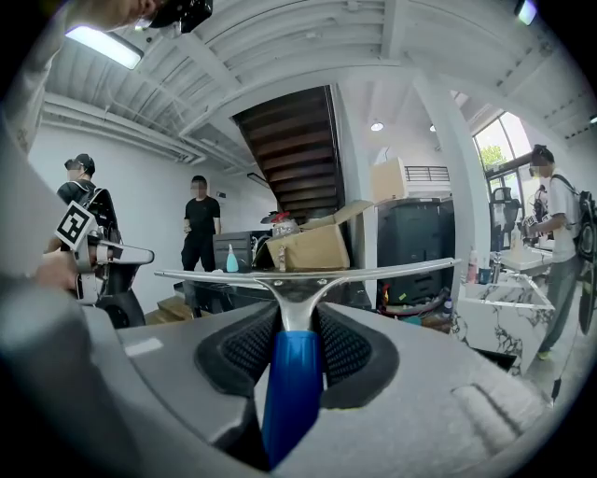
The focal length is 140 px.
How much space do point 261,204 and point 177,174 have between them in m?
2.395

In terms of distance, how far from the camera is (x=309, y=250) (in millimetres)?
935

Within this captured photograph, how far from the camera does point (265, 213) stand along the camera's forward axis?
4.068 metres

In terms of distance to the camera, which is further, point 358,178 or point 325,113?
point 325,113

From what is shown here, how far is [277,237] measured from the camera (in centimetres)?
116.3

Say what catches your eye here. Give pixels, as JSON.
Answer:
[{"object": "squeegee", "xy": [293, 386]}]

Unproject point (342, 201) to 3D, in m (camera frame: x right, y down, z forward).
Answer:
(0.835, -0.658, 2.611)

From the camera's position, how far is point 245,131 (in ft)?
5.453

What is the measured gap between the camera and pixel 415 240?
955mm

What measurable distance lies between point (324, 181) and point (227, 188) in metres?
2.239

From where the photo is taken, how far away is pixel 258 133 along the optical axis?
5.535 feet

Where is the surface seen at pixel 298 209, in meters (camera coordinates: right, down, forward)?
(-0.031, -0.553, 2.991)

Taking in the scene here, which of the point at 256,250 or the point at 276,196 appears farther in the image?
the point at 276,196

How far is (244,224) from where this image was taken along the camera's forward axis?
360.9 centimetres

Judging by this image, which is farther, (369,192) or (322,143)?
(322,143)

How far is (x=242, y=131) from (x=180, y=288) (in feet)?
8.294

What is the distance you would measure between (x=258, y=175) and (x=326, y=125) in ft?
6.724

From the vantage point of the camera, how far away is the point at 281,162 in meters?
2.097
